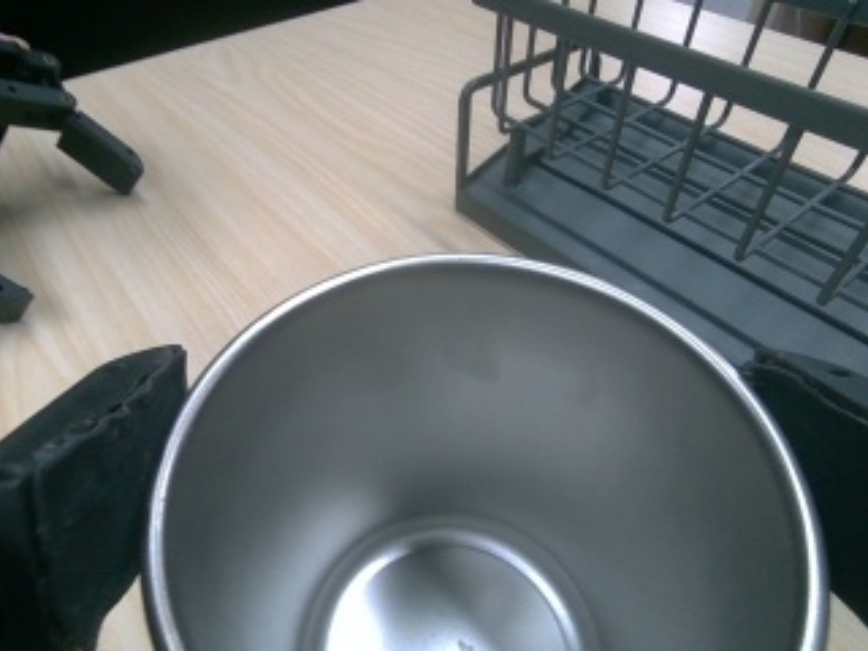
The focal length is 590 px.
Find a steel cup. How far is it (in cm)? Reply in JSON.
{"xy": [484, 459], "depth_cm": 9.8}
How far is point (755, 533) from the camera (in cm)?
7.1
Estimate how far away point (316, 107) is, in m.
0.37
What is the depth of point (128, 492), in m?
0.07
